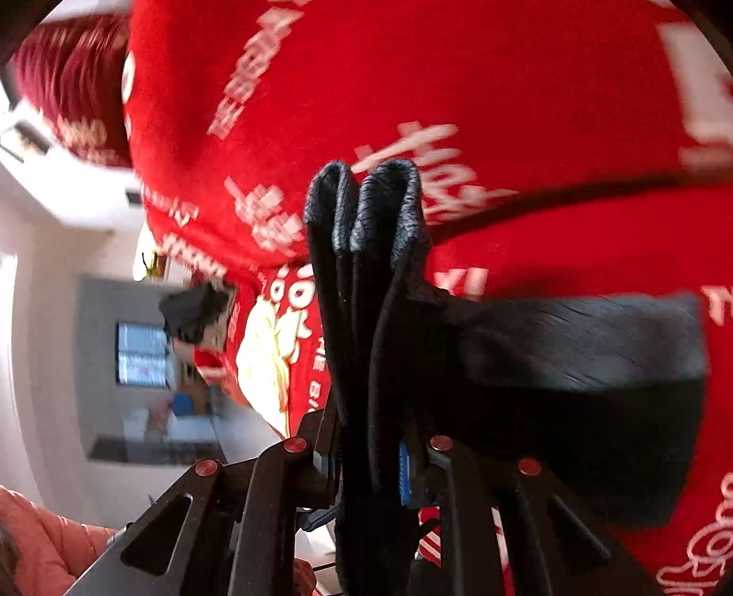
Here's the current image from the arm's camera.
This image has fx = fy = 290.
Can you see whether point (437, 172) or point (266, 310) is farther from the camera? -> point (266, 310)
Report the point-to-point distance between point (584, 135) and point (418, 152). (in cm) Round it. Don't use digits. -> seventeen centimetres
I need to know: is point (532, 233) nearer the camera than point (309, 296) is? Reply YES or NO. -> YES
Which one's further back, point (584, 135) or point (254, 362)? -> point (254, 362)
